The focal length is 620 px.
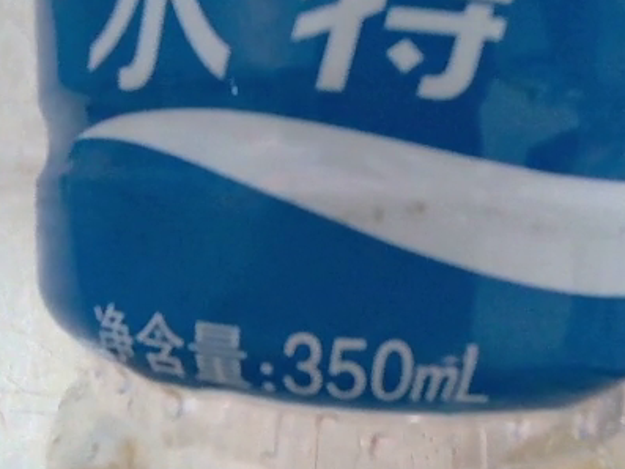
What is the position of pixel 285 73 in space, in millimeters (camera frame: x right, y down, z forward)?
(-3, -18, 69)

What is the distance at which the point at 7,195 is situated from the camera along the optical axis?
9.21 inches

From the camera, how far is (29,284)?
229 millimetres

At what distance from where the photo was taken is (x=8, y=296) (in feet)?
0.74

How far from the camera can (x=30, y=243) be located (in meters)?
0.23

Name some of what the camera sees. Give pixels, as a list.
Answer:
- clear plastic bottle (383,162)

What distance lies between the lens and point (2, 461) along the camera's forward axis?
214 millimetres

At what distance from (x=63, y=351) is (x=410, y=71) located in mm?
197

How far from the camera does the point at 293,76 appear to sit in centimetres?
6.9

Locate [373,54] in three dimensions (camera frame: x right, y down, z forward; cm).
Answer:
(0.7, -2.0, 6.9)

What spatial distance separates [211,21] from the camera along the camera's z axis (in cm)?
7.1

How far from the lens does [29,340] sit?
0.737ft
